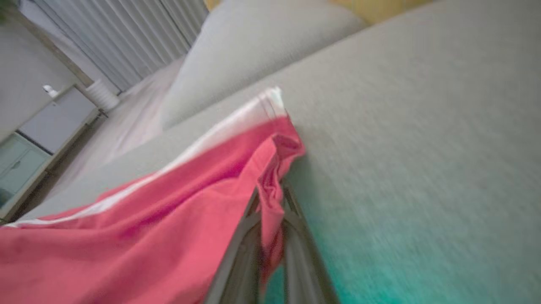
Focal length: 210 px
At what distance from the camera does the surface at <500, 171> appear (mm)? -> Looks like 100 millimetres.
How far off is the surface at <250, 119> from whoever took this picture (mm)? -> Somewhere near 155 millimetres.
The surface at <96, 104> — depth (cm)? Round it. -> Looks like 245 centimetres.
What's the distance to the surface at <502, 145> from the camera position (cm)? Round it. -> It's 11 centimetres away.
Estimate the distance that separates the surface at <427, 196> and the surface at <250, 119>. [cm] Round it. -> Around 12 centimetres.
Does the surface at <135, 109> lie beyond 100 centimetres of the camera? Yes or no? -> yes
